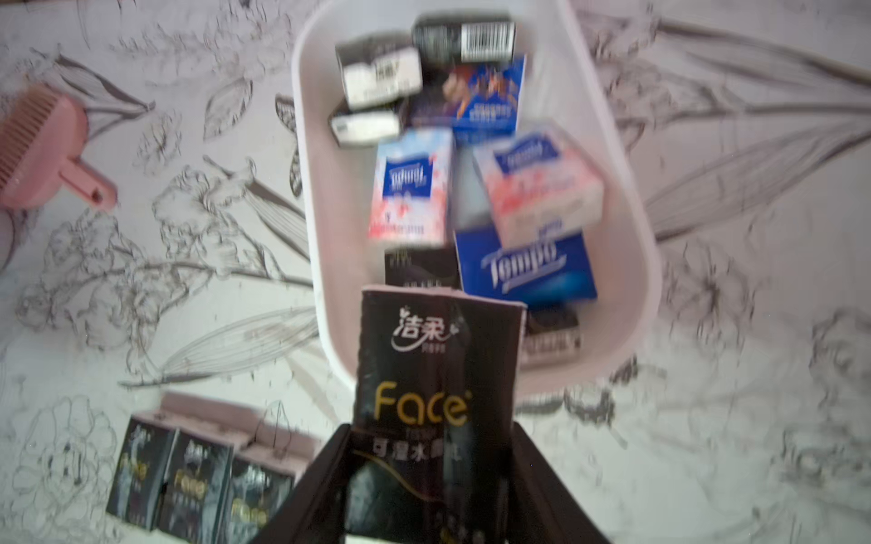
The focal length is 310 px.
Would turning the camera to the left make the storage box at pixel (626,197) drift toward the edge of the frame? yes
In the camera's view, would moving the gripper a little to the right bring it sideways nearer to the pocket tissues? yes
